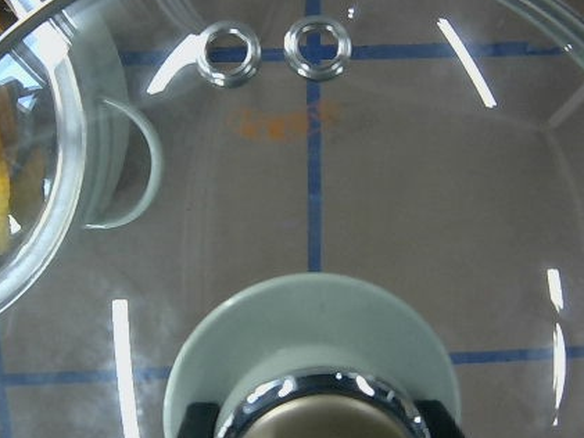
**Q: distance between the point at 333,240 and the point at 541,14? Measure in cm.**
30.5 cm

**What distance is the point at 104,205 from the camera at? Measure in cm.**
36.0 cm

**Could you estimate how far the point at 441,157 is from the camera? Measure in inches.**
17.8 in

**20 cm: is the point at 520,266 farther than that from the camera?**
yes

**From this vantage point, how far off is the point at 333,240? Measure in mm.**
488 mm

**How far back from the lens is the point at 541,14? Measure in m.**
0.197 m

